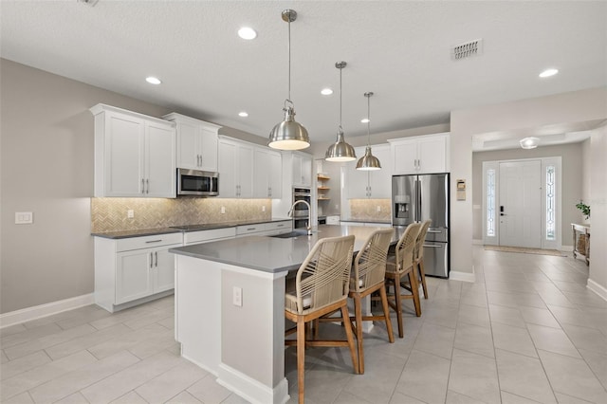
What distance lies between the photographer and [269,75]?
327 cm

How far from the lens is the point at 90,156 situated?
3.52m

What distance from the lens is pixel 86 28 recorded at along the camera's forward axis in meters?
2.39

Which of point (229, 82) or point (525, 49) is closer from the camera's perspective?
point (525, 49)

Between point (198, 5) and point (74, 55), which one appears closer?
point (198, 5)

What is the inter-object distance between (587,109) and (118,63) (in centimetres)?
578

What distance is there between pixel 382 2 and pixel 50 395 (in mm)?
3579

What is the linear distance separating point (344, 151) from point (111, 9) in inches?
94.7

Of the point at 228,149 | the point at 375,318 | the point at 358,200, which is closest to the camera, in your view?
the point at 375,318

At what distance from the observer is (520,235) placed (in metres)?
7.47

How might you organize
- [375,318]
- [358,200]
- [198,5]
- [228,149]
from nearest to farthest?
[198,5], [375,318], [228,149], [358,200]

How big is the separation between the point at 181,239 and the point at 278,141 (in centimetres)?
237

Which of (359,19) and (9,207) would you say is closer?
(359,19)

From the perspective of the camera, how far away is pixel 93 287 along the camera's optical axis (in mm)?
3549

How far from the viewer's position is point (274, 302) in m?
1.70

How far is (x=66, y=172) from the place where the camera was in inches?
131

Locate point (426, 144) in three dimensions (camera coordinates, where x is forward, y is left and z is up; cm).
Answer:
(497, -218, 102)

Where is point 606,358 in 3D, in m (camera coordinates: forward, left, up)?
(2.28, -2.47, -1.27)

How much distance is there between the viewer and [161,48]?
269cm

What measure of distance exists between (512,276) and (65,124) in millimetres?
6887

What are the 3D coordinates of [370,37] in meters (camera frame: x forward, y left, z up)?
(2.50, -0.60, 1.47)

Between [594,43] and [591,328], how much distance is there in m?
2.76

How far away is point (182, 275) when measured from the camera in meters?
2.25
